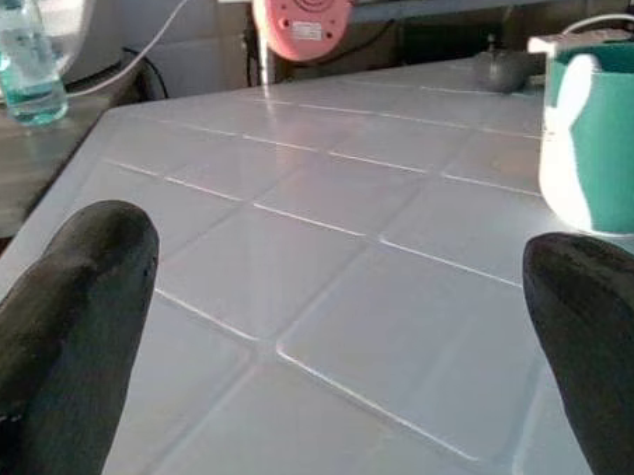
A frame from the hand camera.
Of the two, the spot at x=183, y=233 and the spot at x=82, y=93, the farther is the spot at x=82, y=93.
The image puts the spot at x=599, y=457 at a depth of 8 centimeters.
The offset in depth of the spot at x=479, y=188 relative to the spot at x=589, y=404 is 32 centimeters.
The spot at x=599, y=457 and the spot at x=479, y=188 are 34 centimeters apart.
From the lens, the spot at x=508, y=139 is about 48 centimeters away.
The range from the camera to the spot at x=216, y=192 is 44 centimeters.
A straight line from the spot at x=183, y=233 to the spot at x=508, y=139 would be 28 centimeters long.
